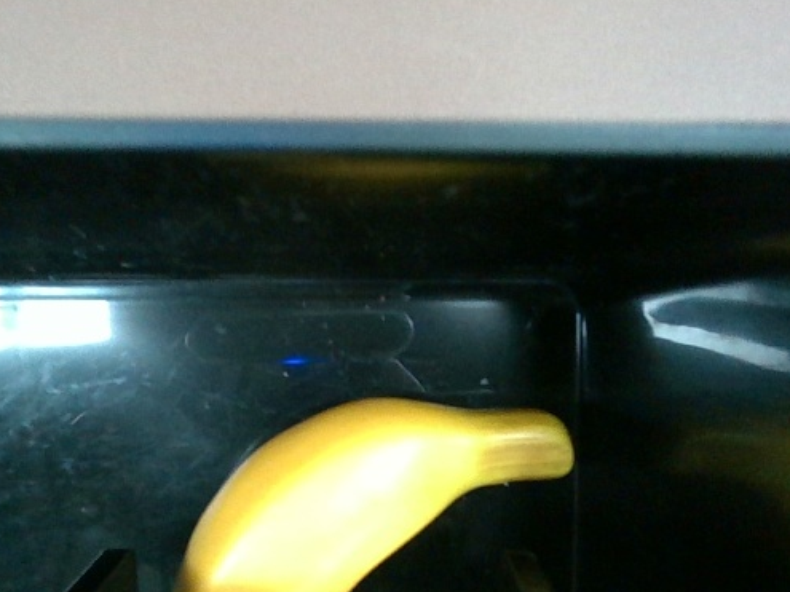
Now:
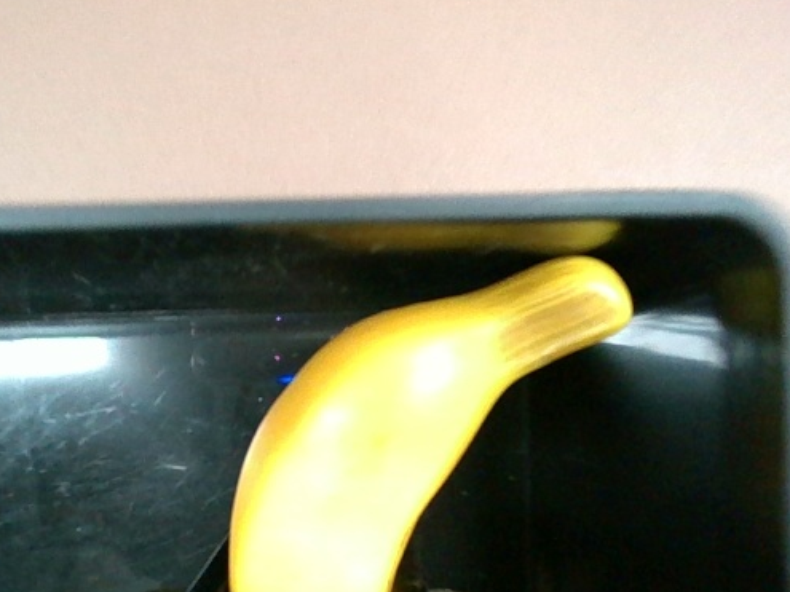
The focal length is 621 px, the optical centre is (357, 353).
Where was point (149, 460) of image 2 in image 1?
[162, 437]
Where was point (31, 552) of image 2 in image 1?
[31, 533]
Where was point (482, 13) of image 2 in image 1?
out of view
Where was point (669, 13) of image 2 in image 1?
out of view
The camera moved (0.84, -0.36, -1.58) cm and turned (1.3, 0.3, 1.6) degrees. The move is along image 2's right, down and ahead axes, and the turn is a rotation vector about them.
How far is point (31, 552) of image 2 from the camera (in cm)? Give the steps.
Same point in image 1: (31, 533)
Lens distortion: small
With the camera's turn undone = (31, 533) rotated by (-1.3, -0.3, -1.6) degrees = (30, 558)
Shift in y = 558 - 552 = 6 px, too small to triangulate
Depth by eye ≈ 17.8 cm
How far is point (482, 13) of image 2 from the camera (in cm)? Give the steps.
Same point in image 1: out of view, so can't triangulate
Depth by eye ≈ 18.5 cm
